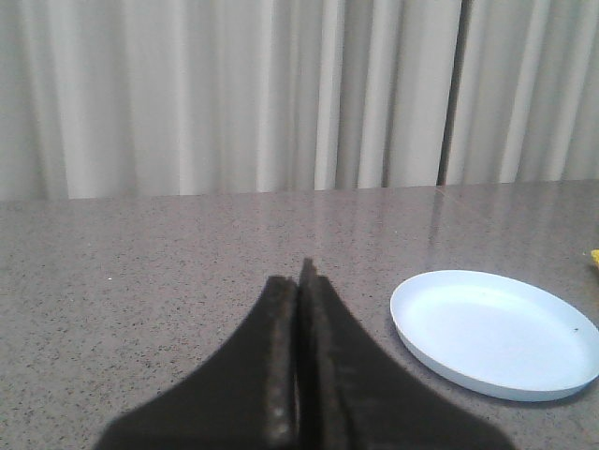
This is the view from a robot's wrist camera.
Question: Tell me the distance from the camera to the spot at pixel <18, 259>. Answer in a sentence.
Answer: Seen from the camera, the spot at pixel <18, 259> lies at a depth of 55.7 centimetres.

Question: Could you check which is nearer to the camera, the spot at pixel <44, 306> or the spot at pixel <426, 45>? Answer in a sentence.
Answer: Of the spot at pixel <44, 306> and the spot at pixel <426, 45>, the camera is closer to the spot at pixel <44, 306>.

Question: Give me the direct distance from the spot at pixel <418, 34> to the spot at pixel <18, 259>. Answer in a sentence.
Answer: The 3D distance between the spot at pixel <418, 34> and the spot at pixel <18, 259> comes to 70.1 centimetres.

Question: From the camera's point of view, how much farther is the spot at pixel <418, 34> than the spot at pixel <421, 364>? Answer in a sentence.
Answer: Measured from the camera, the spot at pixel <418, 34> sits behind the spot at pixel <421, 364> by 41.3 centimetres.

